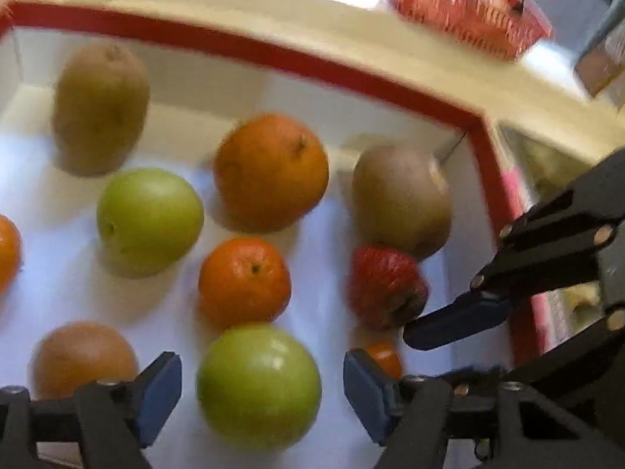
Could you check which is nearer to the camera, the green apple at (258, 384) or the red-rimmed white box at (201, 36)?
Closer: the green apple
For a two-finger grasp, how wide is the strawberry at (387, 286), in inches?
It's about 1.6 in across.
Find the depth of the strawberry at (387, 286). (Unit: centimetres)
20.0 cm.
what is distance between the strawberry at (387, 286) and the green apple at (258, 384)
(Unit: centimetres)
Best guess: 9.2 cm.
